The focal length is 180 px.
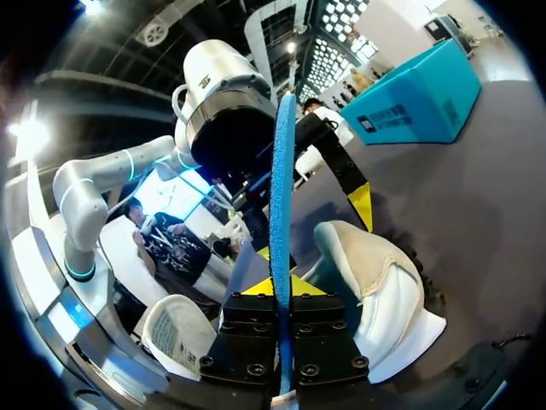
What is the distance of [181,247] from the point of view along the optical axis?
4.450 feet

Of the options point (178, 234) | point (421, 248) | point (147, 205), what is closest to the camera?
point (421, 248)

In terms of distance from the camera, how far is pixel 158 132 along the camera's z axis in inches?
174.47

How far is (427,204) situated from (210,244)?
11.759ft

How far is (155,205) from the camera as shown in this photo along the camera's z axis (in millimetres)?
1552

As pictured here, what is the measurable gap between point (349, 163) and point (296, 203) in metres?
0.522

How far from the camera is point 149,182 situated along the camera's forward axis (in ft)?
4.948

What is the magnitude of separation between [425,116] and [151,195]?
6.986 feet

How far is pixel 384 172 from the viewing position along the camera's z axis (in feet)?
1.064

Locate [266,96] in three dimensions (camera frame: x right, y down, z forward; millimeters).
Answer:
(-23, -143, 193)

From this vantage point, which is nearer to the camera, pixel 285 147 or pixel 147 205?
pixel 285 147

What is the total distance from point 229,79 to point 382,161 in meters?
0.356

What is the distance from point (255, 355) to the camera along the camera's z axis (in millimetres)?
50

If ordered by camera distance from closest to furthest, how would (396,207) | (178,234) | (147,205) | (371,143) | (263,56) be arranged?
(396,207), (371,143), (178,234), (147,205), (263,56)

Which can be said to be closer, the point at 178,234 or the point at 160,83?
the point at 178,234

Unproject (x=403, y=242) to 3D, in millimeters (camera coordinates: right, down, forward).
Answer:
(140, 38, 178)

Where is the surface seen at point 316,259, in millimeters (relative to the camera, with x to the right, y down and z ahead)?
(54, 84, 297)

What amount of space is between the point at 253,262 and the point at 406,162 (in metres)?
0.478

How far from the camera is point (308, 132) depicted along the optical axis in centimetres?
13.9

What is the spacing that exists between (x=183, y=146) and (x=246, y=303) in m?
0.294

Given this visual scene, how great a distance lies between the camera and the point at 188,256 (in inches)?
52.90

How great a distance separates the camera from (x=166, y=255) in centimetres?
129.7

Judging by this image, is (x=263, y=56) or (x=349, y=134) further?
(x=263, y=56)
